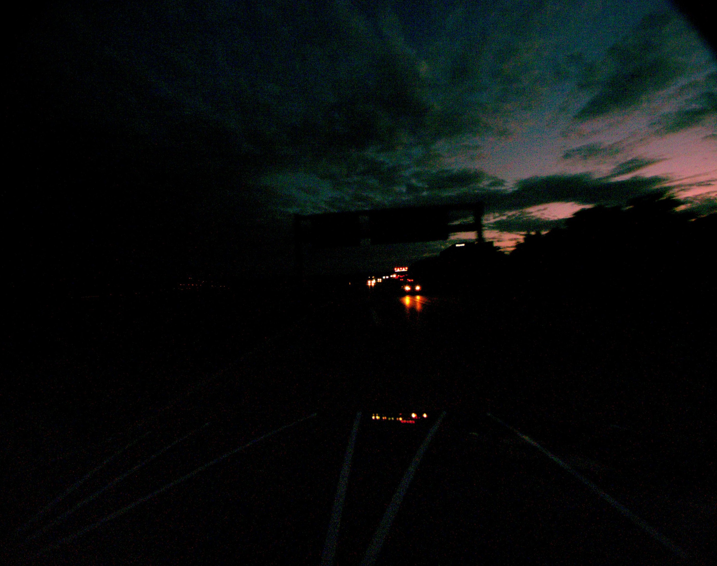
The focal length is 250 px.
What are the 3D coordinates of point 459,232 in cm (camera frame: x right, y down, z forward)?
(1140, -616, 2887)

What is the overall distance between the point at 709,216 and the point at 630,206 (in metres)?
7.25

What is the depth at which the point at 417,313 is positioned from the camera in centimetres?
1311

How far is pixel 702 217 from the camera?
110 feet

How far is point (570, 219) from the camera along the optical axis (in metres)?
44.4

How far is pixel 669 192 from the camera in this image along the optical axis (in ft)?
109

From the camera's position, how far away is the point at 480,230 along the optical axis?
28557 mm

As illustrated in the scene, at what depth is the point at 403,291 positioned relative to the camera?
3332 cm

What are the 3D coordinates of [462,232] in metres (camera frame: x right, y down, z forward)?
(11.80, -6.18, 28.88)

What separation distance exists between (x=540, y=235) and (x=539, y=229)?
1.28 metres

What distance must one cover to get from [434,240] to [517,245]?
44327mm

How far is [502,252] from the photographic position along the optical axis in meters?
75.1

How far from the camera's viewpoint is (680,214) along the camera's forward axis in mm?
30364

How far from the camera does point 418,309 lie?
583 inches

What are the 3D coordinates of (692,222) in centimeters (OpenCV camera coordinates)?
(3889, -742, 2945)
